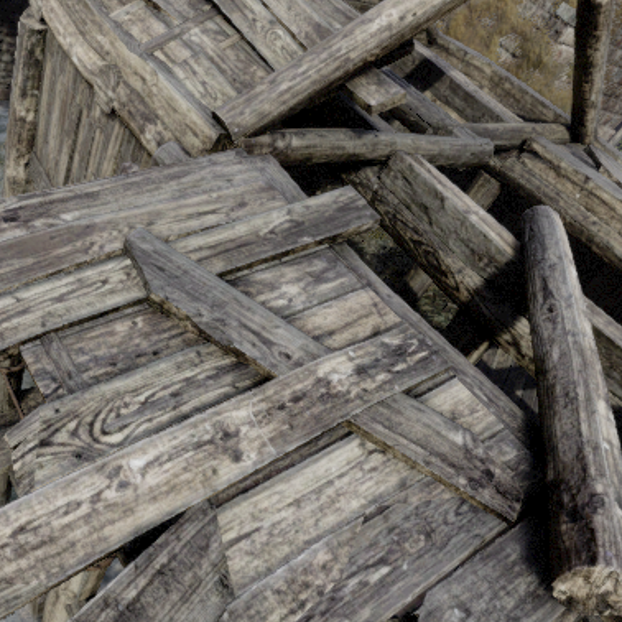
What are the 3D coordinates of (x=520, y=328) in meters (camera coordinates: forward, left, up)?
(6.05, -2.24, -0.23)

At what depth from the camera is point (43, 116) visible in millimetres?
8539

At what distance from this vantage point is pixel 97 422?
115 inches

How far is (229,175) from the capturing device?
5.00m

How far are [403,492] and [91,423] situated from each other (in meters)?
1.93

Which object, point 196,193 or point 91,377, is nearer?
point 91,377

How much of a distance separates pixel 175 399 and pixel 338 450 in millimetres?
1077

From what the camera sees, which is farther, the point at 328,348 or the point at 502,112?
the point at 502,112

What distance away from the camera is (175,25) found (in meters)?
6.68

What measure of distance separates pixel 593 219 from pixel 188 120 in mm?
6813

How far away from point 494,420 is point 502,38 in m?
17.5

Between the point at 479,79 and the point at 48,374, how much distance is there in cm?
1241

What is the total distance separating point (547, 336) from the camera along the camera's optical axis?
175 inches

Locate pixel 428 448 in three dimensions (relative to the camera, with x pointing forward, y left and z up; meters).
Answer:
(3.40, -0.74, -0.90)

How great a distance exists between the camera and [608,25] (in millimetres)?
8596

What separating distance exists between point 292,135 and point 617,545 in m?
4.76

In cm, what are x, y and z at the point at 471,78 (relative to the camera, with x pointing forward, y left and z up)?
(1309, -348, 509)

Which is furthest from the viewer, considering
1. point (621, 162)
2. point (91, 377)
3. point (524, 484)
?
point (621, 162)

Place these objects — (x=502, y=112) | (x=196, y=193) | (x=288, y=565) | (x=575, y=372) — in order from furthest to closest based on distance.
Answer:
(x=502, y=112)
(x=196, y=193)
(x=575, y=372)
(x=288, y=565)

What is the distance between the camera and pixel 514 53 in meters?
17.8

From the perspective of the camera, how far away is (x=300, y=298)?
4.13 m

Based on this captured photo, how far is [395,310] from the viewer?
4.43m

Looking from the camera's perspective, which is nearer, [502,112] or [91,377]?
[91,377]
